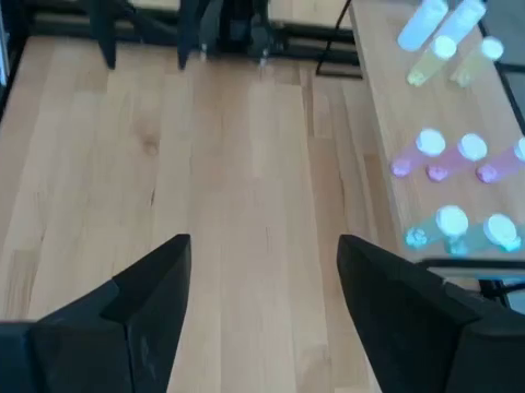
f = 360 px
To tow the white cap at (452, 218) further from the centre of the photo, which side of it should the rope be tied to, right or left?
right
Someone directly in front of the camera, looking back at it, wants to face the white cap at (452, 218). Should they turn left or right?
left
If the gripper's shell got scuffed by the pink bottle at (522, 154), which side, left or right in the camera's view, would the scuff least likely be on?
left
